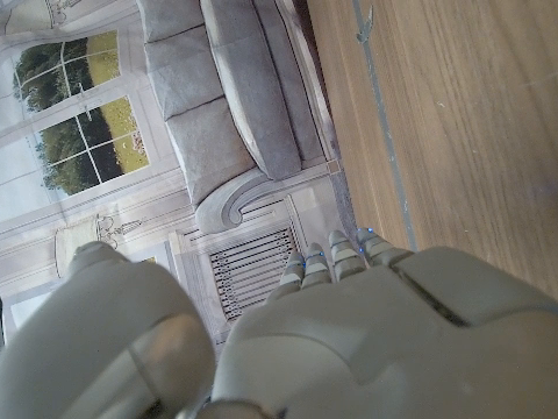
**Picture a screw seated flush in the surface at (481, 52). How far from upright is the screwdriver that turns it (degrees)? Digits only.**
0

